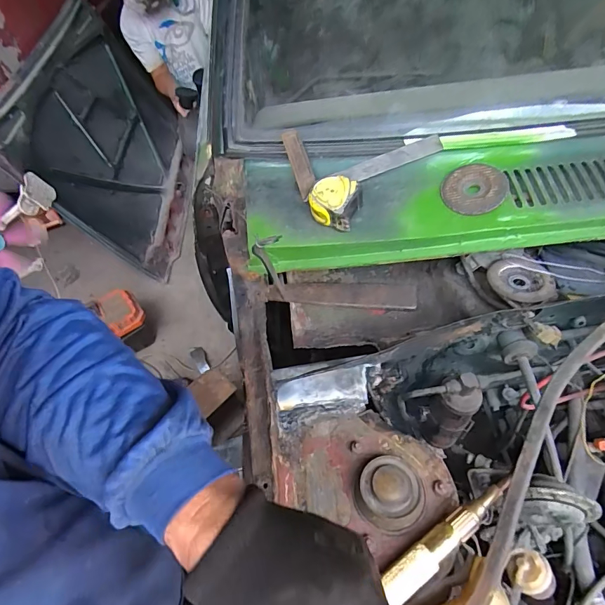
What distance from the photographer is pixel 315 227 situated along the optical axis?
577mm

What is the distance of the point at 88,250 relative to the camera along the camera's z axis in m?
1.898

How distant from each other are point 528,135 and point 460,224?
0.559ft

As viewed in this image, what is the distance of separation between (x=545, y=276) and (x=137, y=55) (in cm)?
192.7

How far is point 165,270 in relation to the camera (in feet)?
6.257

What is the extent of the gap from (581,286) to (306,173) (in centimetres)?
41.9

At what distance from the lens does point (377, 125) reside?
62.5 centimetres

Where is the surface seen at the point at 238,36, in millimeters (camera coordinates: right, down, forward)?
(-103, -431, 666)

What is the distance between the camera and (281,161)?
626 millimetres

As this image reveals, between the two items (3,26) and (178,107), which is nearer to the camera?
(3,26)

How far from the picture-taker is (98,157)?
1.693 metres

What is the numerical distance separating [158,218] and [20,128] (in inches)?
27.71

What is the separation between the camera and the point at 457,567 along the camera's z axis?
17.23 inches

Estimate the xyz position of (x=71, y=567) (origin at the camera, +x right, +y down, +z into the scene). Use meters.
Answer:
(-0.147, 0.169, 0.262)

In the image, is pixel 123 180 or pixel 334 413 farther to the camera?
pixel 123 180

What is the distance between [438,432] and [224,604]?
535 millimetres

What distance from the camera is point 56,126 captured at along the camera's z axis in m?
1.525

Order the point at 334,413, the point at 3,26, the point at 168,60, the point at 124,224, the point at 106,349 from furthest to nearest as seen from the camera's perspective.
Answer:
1. the point at 168,60
2. the point at 124,224
3. the point at 3,26
4. the point at 334,413
5. the point at 106,349

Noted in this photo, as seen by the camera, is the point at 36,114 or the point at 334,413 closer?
the point at 334,413

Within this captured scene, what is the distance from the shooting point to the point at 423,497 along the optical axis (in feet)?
1.419

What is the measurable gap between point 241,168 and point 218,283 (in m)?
0.286

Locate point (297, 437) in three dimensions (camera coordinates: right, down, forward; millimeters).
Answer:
(-6, 164, 498)

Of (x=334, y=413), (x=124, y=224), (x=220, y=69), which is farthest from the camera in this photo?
(x=124, y=224)
